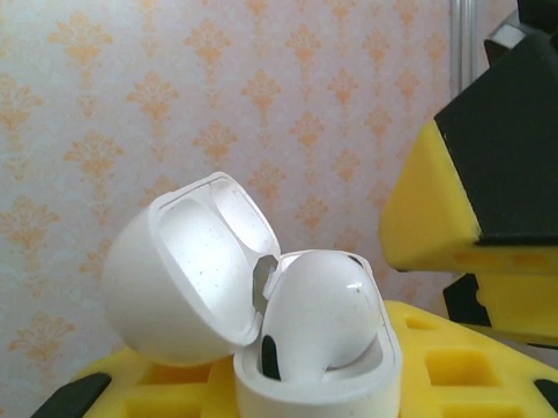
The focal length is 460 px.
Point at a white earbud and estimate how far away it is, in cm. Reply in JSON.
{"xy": [322, 313], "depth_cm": 6.0}
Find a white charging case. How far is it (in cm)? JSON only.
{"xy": [320, 394], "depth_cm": 5.1}
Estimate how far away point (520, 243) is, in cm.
9.3
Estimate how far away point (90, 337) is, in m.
0.504
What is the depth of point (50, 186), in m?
0.468
